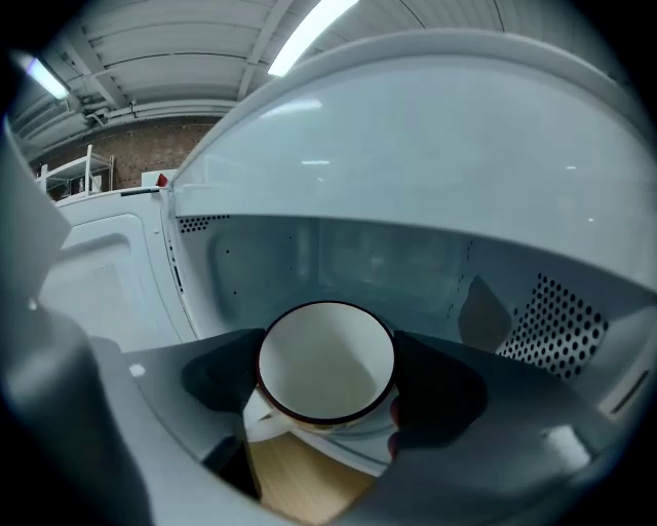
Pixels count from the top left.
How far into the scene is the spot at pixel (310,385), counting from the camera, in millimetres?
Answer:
70 mm
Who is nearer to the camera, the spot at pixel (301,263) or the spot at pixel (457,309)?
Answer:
The spot at pixel (457,309)
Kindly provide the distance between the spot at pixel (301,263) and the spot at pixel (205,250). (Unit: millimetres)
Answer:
194 mm
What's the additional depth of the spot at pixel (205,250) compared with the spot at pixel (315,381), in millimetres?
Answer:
74 mm
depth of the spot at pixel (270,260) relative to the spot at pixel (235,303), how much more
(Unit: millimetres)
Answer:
61 mm
